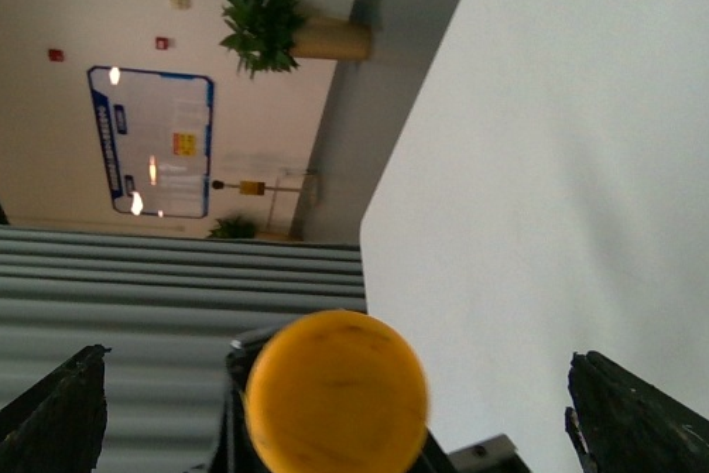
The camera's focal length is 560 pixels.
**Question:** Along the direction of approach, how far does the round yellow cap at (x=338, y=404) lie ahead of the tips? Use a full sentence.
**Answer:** Along the gripper's pointing direction, the round yellow cap at (x=338, y=404) lies ahead of the fingertips by 13 millimeters.

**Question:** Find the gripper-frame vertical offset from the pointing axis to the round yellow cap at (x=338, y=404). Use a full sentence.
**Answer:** For the arm to point straight at the round yellow cap at (x=338, y=404), its up/down shift in the gripper frame is 24 millimeters down.

